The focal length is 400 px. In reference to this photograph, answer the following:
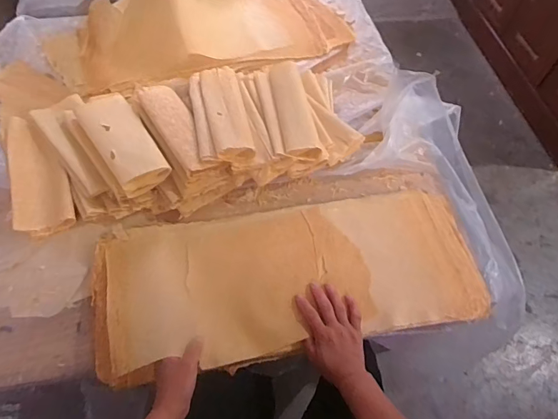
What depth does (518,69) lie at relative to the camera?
1.692 metres

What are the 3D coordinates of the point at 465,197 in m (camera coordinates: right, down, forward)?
(0.413, -0.026, 0.888)

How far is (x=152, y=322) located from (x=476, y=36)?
6.701 ft

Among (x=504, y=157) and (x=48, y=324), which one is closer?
(x=48, y=324)

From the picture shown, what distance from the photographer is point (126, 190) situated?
0.755 m

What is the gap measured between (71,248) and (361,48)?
0.891 meters

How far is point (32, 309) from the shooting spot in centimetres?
72.3

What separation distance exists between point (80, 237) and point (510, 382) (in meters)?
1.182

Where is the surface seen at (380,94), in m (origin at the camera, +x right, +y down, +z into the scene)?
(0.253, -0.288, 1.002)

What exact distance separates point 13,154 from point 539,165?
1739 mm

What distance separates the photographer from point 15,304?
0.727m

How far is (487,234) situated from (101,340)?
779mm

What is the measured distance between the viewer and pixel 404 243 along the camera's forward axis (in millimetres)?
797

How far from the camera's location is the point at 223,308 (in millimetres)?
704

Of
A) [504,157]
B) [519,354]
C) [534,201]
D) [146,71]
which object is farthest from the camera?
[504,157]

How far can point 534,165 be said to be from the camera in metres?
1.582

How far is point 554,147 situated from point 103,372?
5.678 ft

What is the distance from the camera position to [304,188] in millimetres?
886

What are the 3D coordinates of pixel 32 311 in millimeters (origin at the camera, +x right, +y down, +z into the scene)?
(-443, 183, 722)

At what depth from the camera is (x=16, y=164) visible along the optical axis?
811 millimetres

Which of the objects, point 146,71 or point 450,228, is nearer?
point 450,228

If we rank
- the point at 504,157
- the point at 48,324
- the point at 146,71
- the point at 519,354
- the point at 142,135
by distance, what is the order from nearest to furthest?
the point at 48,324 < the point at 142,135 < the point at 146,71 < the point at 519,354 < the point at 504,157

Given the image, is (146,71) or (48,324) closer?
(48,324)
